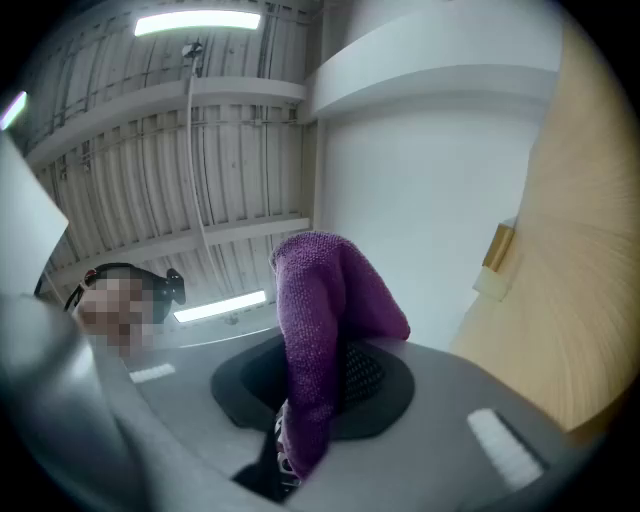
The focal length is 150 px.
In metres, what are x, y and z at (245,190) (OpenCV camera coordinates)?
(-0.846, -0.696, 1.607)

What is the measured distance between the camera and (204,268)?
1706mm

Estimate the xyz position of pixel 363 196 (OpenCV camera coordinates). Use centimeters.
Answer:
(40.2, -46.9, 125.5)

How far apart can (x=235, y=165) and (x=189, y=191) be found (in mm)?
582

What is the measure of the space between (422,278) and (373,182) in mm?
833

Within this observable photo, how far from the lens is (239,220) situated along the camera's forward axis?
1.717 m

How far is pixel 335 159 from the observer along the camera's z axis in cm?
141.8

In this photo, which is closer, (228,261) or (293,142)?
(293,142)

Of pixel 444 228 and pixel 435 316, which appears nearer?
pixel 444 228

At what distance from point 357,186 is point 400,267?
793 mm

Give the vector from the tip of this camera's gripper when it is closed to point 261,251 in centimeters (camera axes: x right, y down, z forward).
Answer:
(-78.5, -3.0, 194.6)

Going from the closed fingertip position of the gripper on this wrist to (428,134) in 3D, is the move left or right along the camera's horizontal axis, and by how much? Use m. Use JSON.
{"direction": "right", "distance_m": 0.678}

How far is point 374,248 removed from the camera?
1296mm

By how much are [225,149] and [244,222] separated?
0.865m

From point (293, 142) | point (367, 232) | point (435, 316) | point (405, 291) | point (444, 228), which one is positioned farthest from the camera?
point (293, 142)

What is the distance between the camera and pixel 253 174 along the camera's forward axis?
157.2 centimetres

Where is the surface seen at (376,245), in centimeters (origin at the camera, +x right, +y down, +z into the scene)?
(51.3, -3.8, 126.6)

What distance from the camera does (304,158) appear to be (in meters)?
1.707

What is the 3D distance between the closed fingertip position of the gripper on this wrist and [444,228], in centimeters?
103.5

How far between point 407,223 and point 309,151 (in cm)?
136.1

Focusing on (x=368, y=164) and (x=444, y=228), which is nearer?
(x=444, y=228)

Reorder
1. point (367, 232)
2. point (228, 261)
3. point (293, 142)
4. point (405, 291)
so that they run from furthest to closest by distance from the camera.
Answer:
point (228, 261), point (293, 142), point (367, 232), point (405, 291)

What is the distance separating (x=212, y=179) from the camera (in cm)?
136.3

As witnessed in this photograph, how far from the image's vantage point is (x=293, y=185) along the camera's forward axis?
1.871 meters

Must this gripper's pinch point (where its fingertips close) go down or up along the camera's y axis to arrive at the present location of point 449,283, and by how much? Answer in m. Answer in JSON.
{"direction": "down", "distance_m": 0.166}

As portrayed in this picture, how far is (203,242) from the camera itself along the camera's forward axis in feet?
4.189

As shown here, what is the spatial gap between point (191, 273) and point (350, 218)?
208.2 cm
